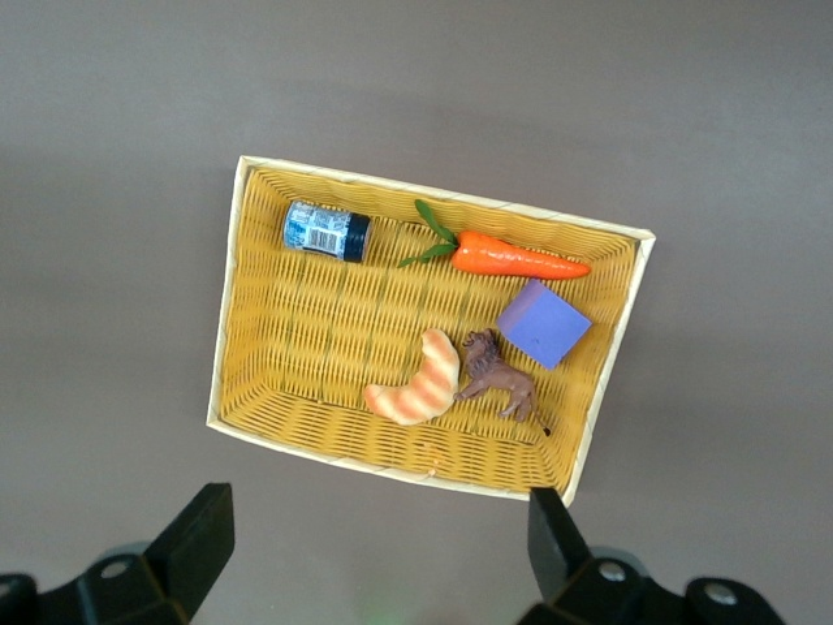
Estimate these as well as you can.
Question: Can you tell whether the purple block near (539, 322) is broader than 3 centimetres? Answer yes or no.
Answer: yes

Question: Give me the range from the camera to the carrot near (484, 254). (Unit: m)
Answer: 0.438 metres

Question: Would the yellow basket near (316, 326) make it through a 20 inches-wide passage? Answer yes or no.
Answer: yes

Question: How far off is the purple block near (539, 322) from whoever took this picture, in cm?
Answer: 43.2 centimetres

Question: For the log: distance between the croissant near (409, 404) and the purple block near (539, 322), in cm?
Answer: 13.8 centimetres

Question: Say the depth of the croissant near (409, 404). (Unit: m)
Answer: 0.459 metres

